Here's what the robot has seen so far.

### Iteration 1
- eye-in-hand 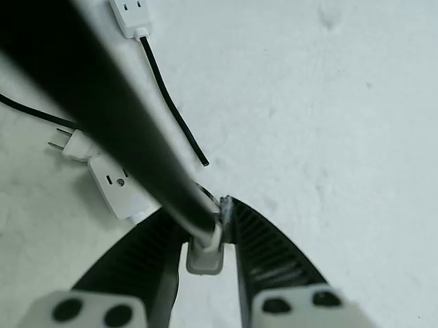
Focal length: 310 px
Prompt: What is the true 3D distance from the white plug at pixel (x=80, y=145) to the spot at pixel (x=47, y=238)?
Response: 3 in


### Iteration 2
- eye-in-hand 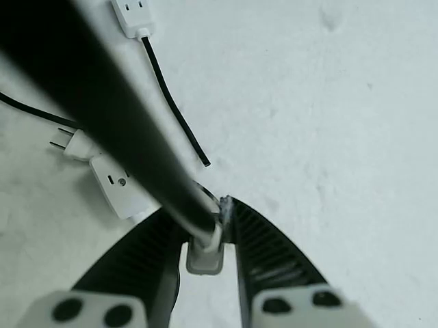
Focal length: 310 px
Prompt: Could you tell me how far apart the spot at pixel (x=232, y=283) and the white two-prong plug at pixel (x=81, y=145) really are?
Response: 6 in

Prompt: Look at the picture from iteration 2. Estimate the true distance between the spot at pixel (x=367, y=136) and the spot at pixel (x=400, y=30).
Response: 6 in

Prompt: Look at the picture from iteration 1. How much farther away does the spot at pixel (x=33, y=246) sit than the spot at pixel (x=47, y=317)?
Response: 6 in

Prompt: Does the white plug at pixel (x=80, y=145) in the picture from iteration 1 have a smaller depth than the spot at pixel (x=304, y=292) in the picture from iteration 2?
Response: No

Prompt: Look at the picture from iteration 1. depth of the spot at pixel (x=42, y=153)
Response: 9 in

